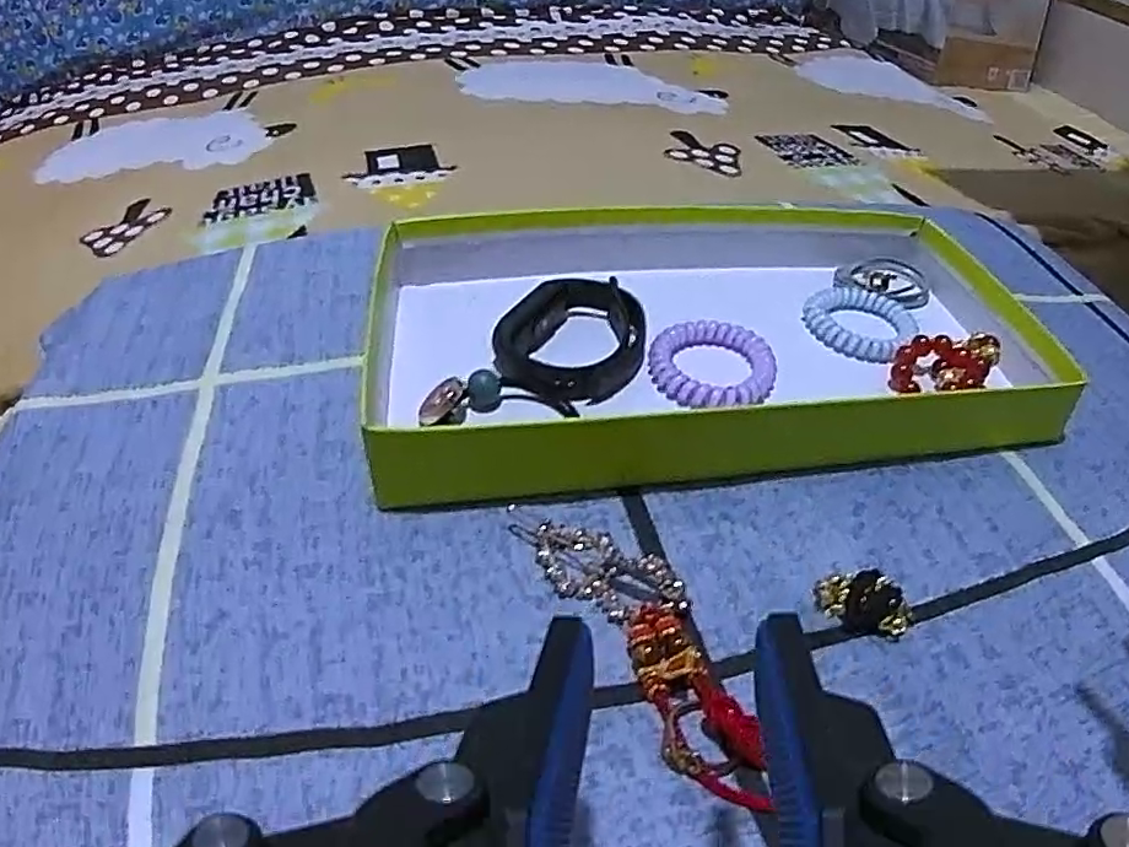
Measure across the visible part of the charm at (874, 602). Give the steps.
Actual size ≈ 2.9 cm
Edge pixels: (814, 595), (908, 607)
Apparent size = √((908 - 814)² + (607 - 595)²) = 95 px
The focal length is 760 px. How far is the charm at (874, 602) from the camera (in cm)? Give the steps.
Depth = focal length × actual size / apparent size = 760 × 2.9 / 95 = 23.2 cm
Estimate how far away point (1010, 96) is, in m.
1.206
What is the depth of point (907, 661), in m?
0.207
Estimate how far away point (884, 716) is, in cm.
19.1
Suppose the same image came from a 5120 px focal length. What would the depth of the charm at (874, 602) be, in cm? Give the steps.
Depth = focal length × actual size / apparent size = 5120 × 2.9 / 95 = 156.3 cm
